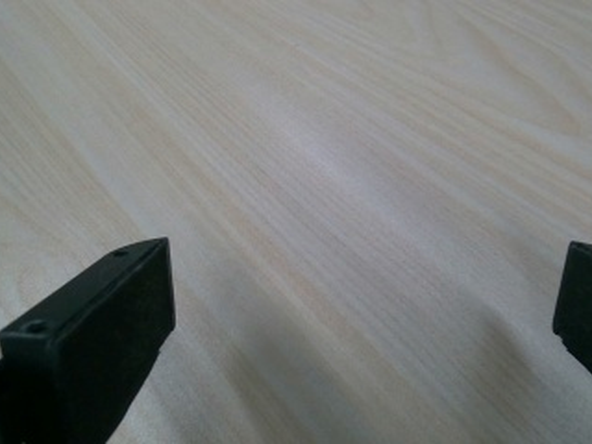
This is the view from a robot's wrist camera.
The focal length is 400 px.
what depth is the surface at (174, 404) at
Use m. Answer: About 0.112 m.
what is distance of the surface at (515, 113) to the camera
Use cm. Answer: Depth: 14.1 cm.
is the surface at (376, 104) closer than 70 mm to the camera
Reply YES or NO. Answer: NO
